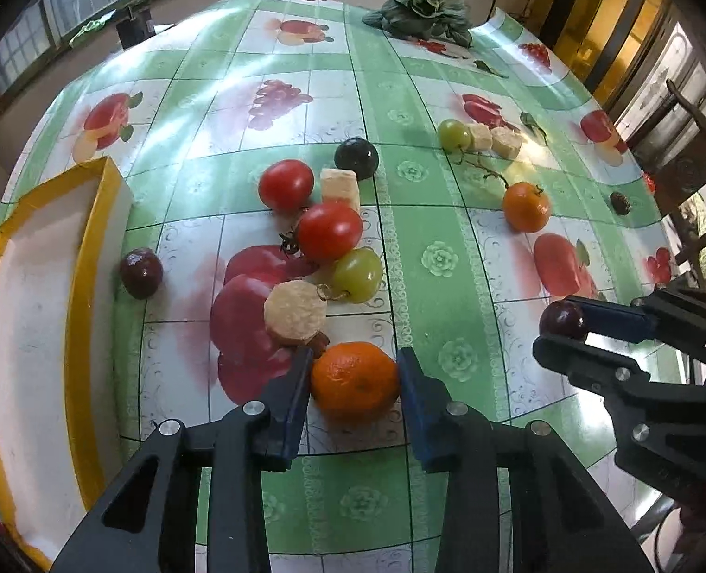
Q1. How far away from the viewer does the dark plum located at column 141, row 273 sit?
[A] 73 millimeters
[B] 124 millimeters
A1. [B] 124 millimeters

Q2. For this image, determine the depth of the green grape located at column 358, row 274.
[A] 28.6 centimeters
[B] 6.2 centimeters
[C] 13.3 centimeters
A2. [C] 13.3 centimeters

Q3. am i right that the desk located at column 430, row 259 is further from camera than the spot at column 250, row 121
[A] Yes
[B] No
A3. [B] No

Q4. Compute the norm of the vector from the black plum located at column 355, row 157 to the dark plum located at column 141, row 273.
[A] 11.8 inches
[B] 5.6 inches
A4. [B] 5.6 inches

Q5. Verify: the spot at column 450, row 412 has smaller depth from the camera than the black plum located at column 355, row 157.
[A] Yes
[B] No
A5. [A] Yes

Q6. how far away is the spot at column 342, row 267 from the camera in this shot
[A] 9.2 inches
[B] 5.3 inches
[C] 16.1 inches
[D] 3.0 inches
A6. [B] 5.3 inches

